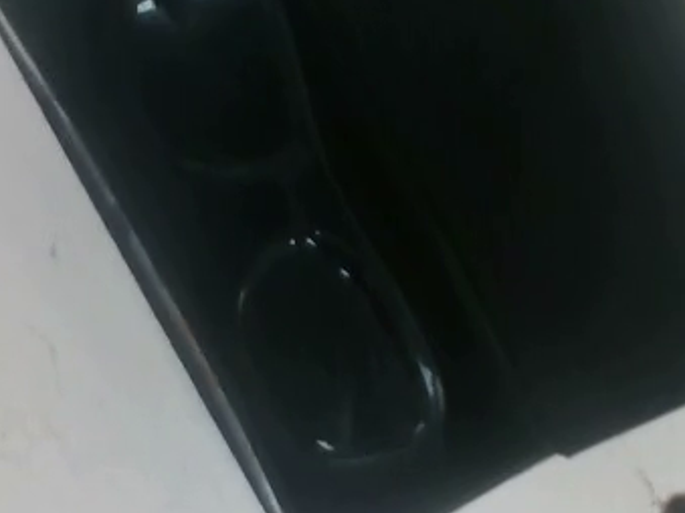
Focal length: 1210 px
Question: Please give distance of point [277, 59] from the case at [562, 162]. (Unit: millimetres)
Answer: Somewhere around 68 millimetres.

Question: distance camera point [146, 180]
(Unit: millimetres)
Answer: Maybe 273 millimetres.

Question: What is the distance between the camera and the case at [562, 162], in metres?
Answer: Estimated at 0.277 metres.

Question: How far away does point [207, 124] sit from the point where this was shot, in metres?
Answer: 0.275 metres from the camera.

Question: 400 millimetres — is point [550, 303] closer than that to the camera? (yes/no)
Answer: yes

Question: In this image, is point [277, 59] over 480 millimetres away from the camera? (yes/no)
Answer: no

